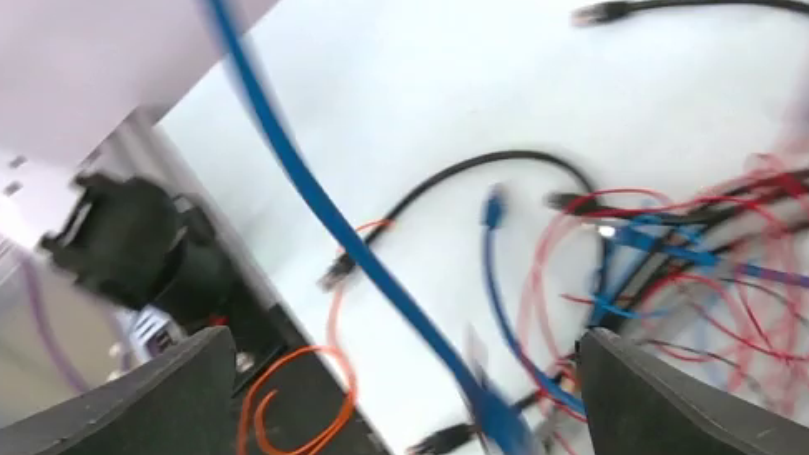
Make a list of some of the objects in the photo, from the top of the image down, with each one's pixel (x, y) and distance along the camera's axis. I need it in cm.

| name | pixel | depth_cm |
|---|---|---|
| blue ethernet cable | [494, 206] | 46.1 |
| black ethernet cable | [343, 266] | 48.8 |

